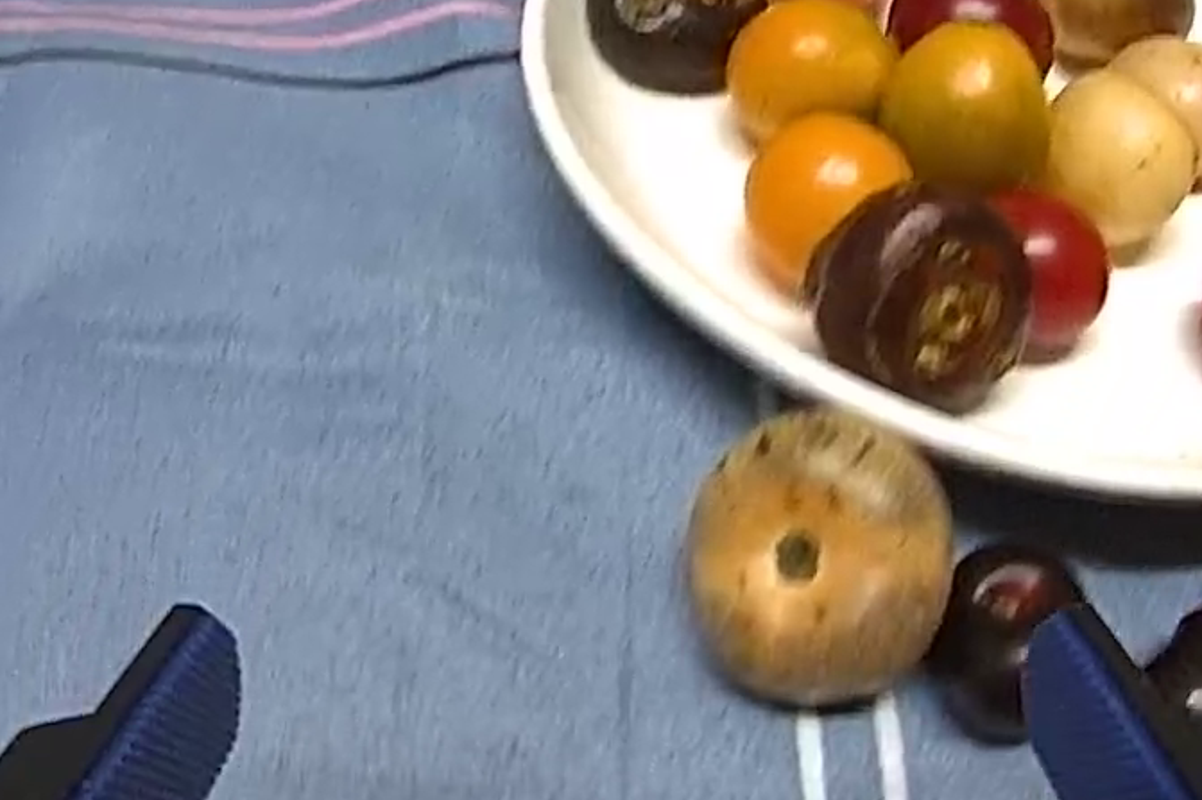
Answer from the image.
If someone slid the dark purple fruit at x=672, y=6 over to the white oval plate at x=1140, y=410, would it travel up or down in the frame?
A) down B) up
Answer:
A
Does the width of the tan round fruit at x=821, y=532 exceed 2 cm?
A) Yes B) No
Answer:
A
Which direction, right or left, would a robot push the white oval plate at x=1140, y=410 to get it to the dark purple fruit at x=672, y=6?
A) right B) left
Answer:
B
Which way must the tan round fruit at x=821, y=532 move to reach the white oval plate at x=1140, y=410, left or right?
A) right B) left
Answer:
A
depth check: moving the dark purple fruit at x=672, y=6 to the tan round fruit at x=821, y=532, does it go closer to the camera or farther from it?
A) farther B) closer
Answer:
B
